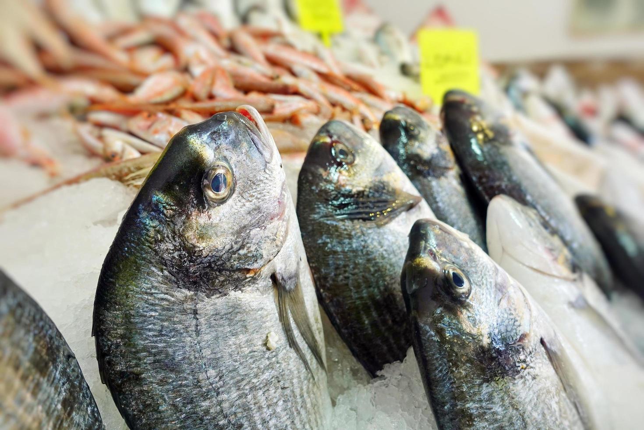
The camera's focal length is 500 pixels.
pixel (174, 197) distance from viewpoint	274 mm
pixel (375, 214) distance from viewpoint	375 mm
the yellow price tag at (448, 62) distance from viewpoint	652 mm
pixel (221, 127) distance from viewpoint	290 mm
pixel (168, 41) distance from viewpoint	608 mm
distance between the yellow price tag at (448, 62) and pixel (221, 127)	450 mm
